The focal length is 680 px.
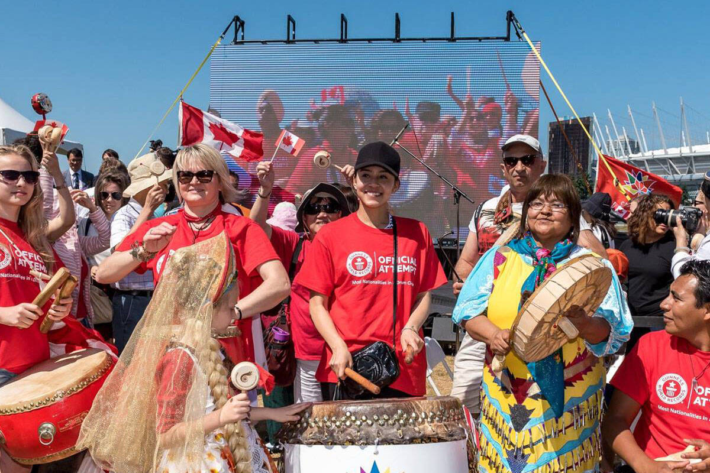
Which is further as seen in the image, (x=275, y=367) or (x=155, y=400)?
(x=275, y=367)

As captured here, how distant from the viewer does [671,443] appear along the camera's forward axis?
2.82 m

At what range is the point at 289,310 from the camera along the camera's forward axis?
4254mm

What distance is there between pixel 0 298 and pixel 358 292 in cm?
158

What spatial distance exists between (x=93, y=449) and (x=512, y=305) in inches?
66.8

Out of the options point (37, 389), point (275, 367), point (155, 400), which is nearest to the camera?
point (155, 400)

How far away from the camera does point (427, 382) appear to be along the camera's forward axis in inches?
291

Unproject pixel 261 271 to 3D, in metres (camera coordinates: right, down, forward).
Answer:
(-0.41, 0.16, 2.99)

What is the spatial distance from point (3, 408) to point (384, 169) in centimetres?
194

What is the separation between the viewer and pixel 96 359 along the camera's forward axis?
3.11 metres

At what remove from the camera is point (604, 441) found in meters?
3.00

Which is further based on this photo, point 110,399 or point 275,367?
point 275,367

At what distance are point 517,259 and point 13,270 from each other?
2.23 metres

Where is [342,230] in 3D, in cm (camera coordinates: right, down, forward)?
(-6, -3, 324)

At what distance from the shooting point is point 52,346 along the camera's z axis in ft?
10.7

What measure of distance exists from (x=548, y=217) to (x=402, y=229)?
0.70 meters

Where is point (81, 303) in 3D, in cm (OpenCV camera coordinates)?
(-165, 40, 409)

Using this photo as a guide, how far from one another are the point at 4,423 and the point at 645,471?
2661mm

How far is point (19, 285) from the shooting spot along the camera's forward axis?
305 centimetres

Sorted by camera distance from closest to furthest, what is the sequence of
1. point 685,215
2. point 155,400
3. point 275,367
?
point 155,400 → point 275,367 → point 685,215

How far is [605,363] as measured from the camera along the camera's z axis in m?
3.86

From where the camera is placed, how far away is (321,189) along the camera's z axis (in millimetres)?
4305

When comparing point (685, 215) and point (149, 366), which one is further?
point (685, 215)
